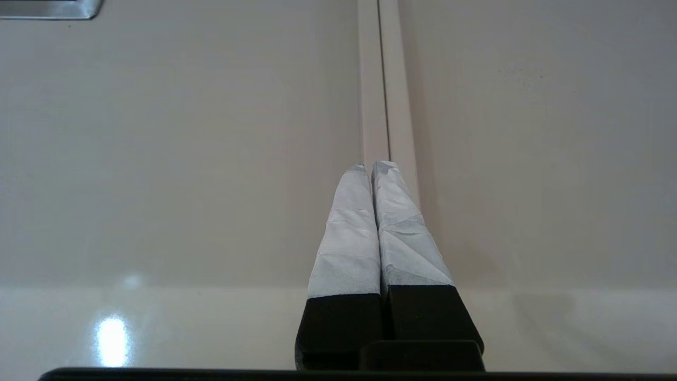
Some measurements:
Query: Which one is more distant from the lens: point (37, 43) or point (650, 313)?
Result: point (37, 43)
Query: What's the distance to point (246, 19) from the camera position? In centimetres, please.
Result: 21.2cm
Query: Is the camera more than 27cm away from point (272, 201)?
Result: no
Query: Which is the closer of the two, point (195, 46) or point (280, 260)?
Result: point (280, 260)
Query: If I drew a straight line from point (195, 46) to point (272, 201), how long would it be? In centimetres, please.
Result: 11.2cm
